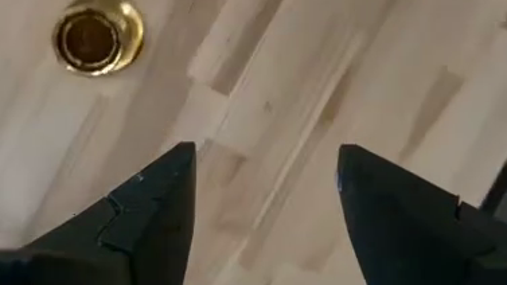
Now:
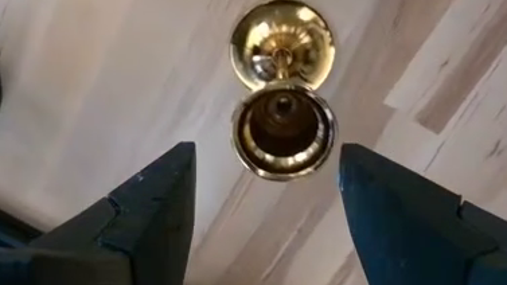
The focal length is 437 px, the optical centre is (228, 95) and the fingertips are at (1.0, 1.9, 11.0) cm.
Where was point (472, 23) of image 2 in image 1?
[243, 12]
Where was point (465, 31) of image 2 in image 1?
[239, 18]
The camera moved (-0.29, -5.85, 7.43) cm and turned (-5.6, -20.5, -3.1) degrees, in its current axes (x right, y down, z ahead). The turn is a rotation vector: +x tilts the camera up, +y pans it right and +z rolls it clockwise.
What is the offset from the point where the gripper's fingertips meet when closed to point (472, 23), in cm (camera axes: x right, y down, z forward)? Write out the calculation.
In image 1: (243, 12)
Lens distortion: small
Without the rotation = (243, 12) rotated by (5.6, 20.5, 3.1) degrees = (418, -37)
Shift in y = -37 - 23 = -60 px
Pixels from centre = -37 - 95 = -132 px
Depth = (focal length × move down - pixels from centre × move ahead) / shift = (437 × (-5.85) - (-132) × 7.43) / (-60) = (-2556.45 - (-980.76)) / (-60) = -1575.69 / (-60) = 26.3 cm
Right of the camera = (x - centre x) × depth / focal length = (472 - 228) × 26.3 / 437 = 14.7 cm
Down from the camera = (y - centre y) × depth / focal length = (23 - 95) × 26.3 / 437 = -4.3 cm
Offset = (right, down, depth) - fingertips = (14.7, -4.3, 26.3) - (1.0, 1.9, 11.0) = (13.7, -6.2, 15.3) cm
If I closed now, would that point be between the fingertips? no
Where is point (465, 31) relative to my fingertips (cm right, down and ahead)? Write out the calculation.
In image 1: (239, 18)
Lens distortion: small
Without the rotation = (239, 18) rotated by (5.6, 20.5, 3.1) degrees = (412, -30)
Shift in y = -30 - 31 = -61 px
Pixels from centre = -30 - 95 = -125 px
Depth = (focal length × move down - pixels from centre × move ahead) / shift = (437 × (-5.85) - (-125) × 7.43) / (-61) = (-2556.45 - (-928.75)) / (-61) = -1627.7 / (-61) = 26.7 cm
Right of the camera = (x - centre x) × depth / focal length = (465 - 228) × 26.7 / 437 = 14.5 cm
Down from the camera = (y - centre y) × depth / focal length = (31 - 95) × 26.7 / 437 = -3.9 cm
Offset = (right, down, depth) - fingertips = (14.5, -3.9, 26.7) - (1.0, 1.9, 11.0) = (13.5, -5.8, 15.7) cm
If I closed now, would that point be between the fingertips? no
